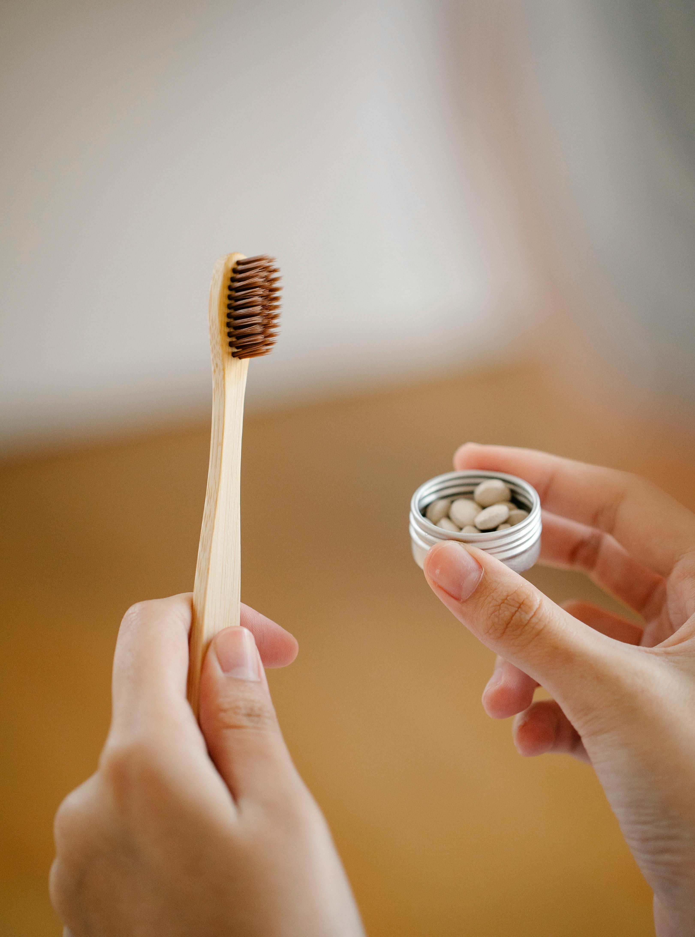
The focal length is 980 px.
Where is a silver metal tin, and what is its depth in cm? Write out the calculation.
Location: (489, 541)
Endpoints: (410, 505), (539, 531)
Size in pixels = √((539 - 410)² + (531 - 505)²) = 132 px
Real size ≈ 3.7 cm
Distance from the camera = focal length · real size / size in pixels = 980 · 3.7 / 132 = 27.5 cm
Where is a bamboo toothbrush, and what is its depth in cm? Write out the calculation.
Location: (222, 509)
Endpoints: (196, 715), (248, 258)
Size in pixels = √((248 - 196)² + (715 - 258)²) = 460 px
Real size ≈ 12.0 cm
Distance from the camera = focal length · real size / size in pixels = 980 · 12.0 / 460 = 25.6 cm
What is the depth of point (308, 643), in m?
0.39
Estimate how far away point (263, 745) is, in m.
0.22
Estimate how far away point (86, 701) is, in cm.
37.2
